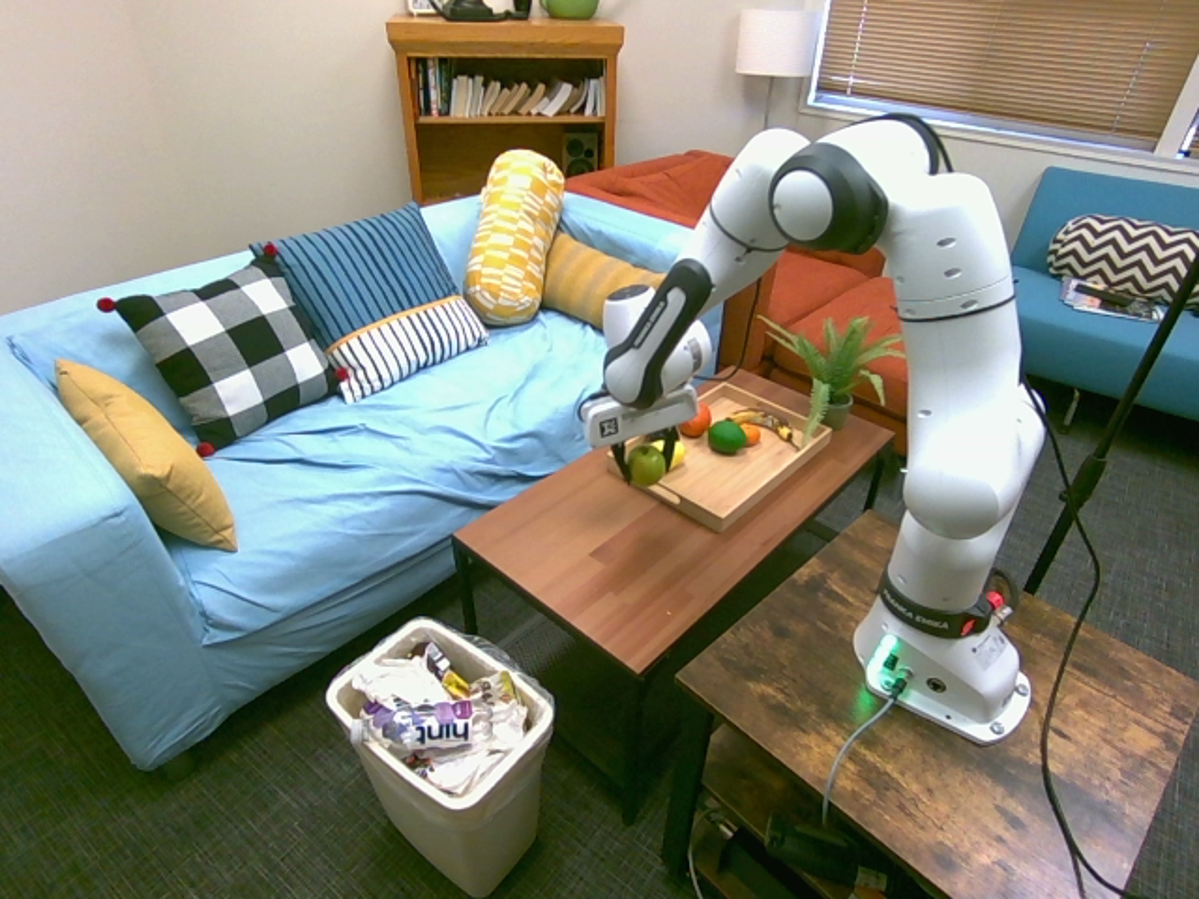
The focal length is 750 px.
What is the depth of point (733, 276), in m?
0.918
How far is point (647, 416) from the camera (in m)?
1.239
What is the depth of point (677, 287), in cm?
93.7
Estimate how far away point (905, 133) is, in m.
0.771
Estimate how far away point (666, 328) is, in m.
0.971
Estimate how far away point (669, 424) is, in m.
1.262
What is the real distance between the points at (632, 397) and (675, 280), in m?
0.186
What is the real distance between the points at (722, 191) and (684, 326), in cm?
16.8
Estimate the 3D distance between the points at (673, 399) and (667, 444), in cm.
8.9
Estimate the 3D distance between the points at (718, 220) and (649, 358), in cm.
20.4
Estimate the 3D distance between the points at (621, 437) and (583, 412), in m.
0.079
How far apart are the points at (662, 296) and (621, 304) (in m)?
0.162
